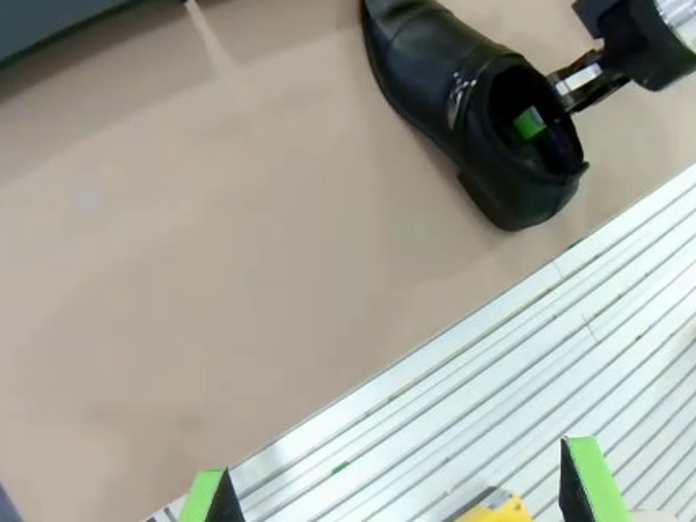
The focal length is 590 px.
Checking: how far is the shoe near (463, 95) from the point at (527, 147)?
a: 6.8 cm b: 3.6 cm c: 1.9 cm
a: 6.8 cm
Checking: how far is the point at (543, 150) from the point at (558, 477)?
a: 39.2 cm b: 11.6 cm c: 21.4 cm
a: 39.2 cm
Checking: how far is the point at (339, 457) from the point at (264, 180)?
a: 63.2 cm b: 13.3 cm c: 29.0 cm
c: 29.0 cm
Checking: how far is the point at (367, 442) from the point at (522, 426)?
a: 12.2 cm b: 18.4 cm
b: 18.4 cm
